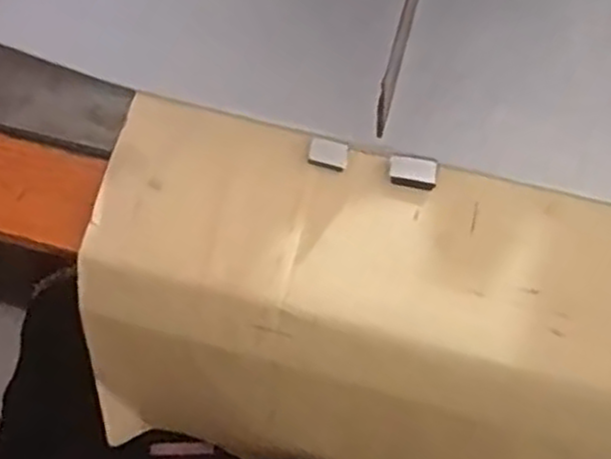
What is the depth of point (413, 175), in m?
0.373
